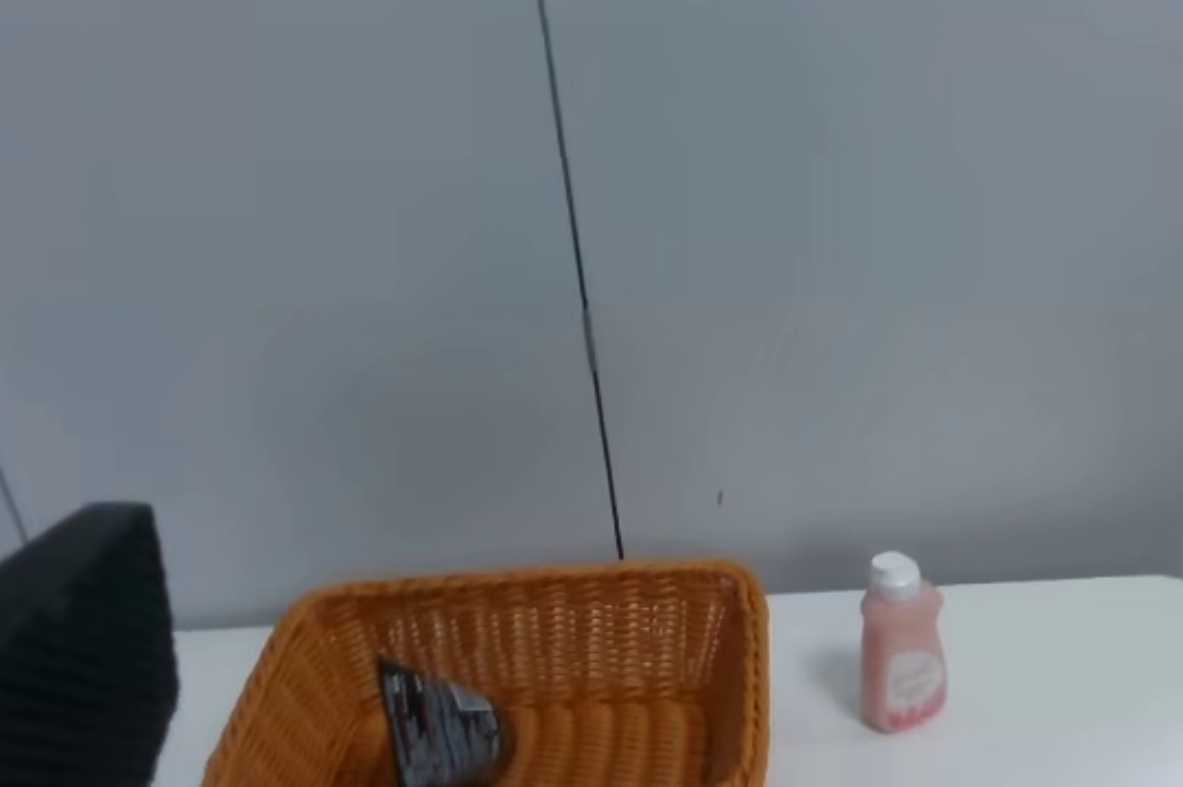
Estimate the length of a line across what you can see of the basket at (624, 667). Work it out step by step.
Physical size ≈ 29.2 cm
Opposite edges: (252, 674), (766, 674)
Apparent size = 766 - 252 = 514 px
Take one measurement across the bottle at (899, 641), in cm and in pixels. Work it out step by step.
Physical size ≈ 4.4 cm
Opposite edges: (862, 641), (939, 641)
Apparent size = 939 - 862 = 77 px
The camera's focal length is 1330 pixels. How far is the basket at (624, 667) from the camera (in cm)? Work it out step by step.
Depth = focal length * physical size / apparent size = 1330 * 29.2 / 514 = 75.6 cm
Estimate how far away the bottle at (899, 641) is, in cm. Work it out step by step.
Depth = focal length * physical size / apparent size = 1330 * 4.4 / 77 = 76.0 cm
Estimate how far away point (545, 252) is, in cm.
81.8
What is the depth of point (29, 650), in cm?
9.5
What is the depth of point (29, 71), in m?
0.767
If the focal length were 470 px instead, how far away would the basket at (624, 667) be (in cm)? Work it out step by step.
Depth = focal length * physical size / apparent size = 470 * 29.2 / 514 = 26.7 cm
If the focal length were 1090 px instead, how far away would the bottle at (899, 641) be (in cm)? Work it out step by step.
Depth = focal length * physical size / apparent size = 1090 * 4.4 / 77 = 62.3 cm
